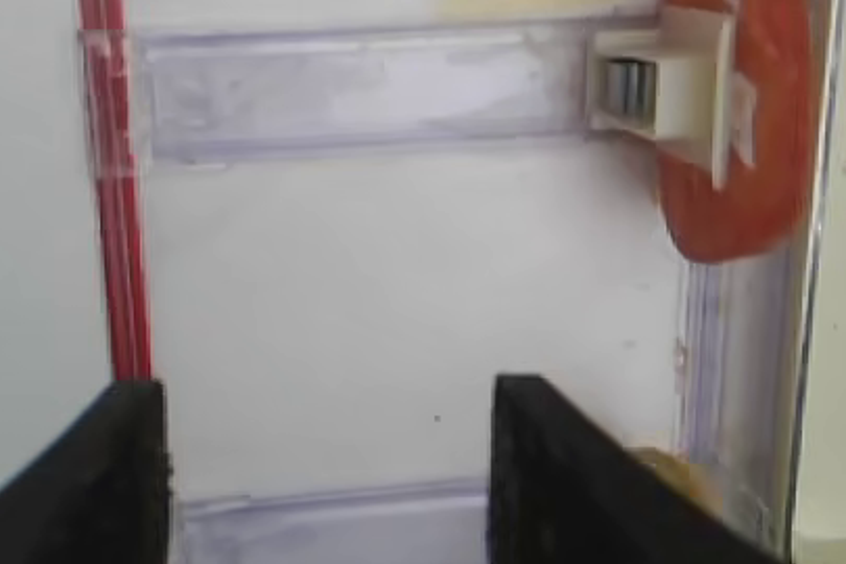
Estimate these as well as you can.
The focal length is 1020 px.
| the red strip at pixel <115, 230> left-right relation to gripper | left |
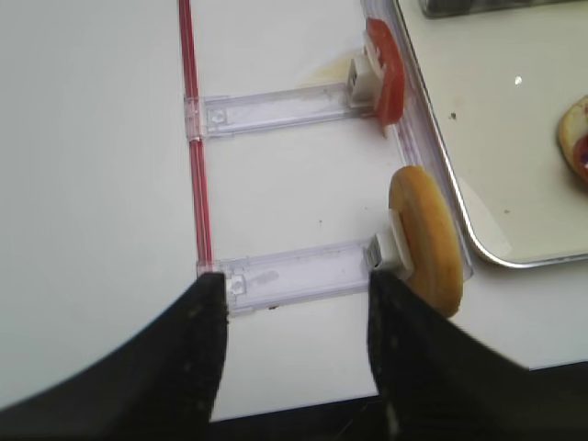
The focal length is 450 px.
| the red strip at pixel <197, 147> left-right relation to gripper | left |
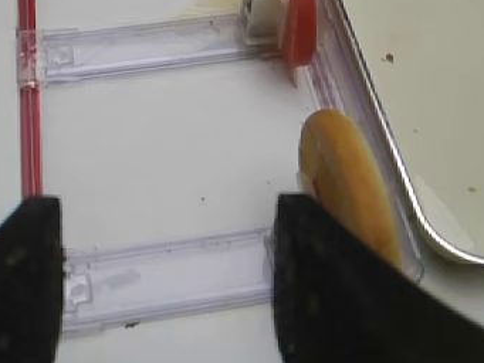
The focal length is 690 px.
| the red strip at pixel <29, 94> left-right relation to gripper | left |
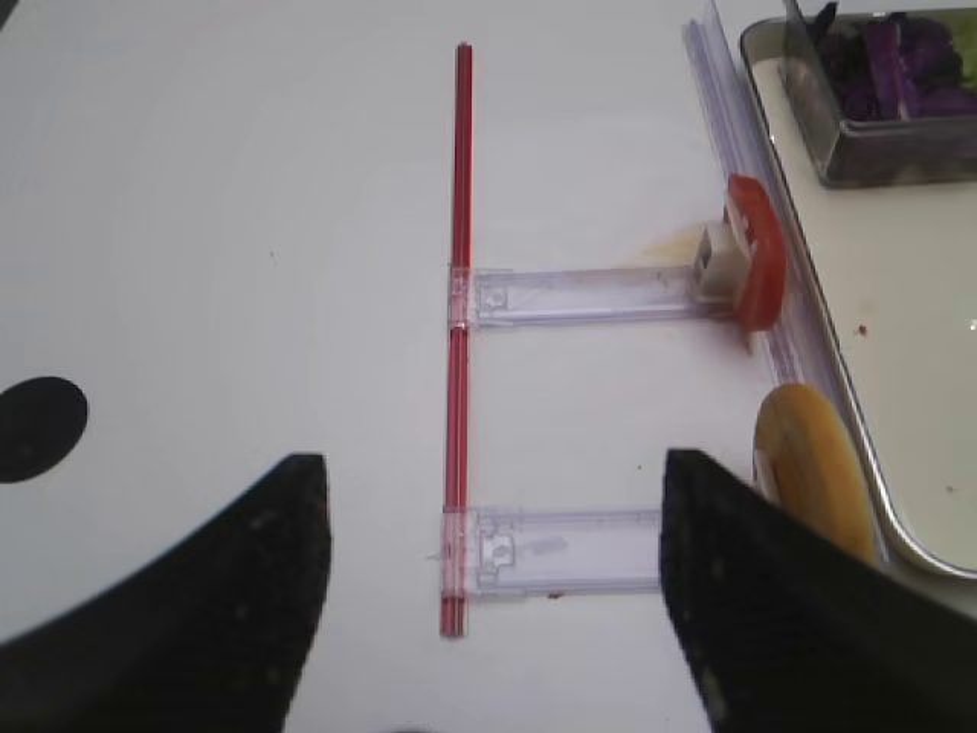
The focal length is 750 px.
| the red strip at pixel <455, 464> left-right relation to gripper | left |
